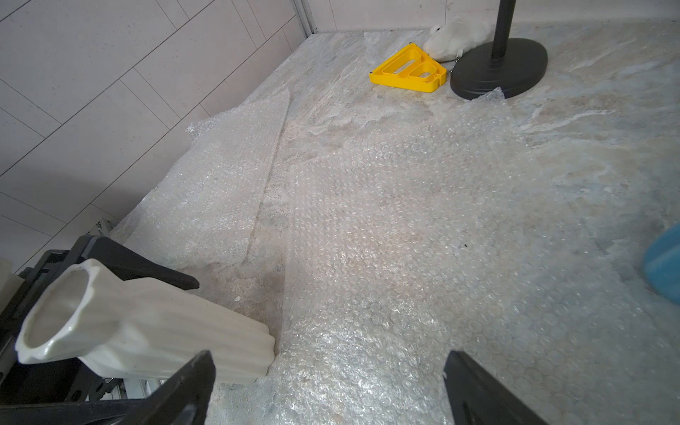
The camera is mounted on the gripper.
the white vase at (147,331) sideways distance from gripper	4.6 in to the left
tool tip to the bubble wrap at (404,221)	8.5 in
the white vase at (147,331) along-axis distance ahead of gripper	1.7 in
